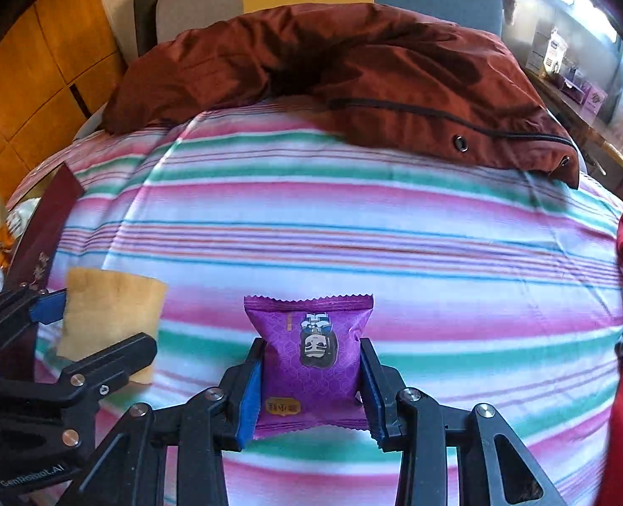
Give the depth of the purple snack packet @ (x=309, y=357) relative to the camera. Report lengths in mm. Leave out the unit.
93
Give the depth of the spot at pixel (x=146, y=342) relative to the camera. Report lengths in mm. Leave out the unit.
102
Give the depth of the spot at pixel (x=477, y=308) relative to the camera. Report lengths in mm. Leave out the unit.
129
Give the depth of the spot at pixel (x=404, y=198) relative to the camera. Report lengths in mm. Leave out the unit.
173
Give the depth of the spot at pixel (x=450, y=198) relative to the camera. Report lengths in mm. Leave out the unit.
172
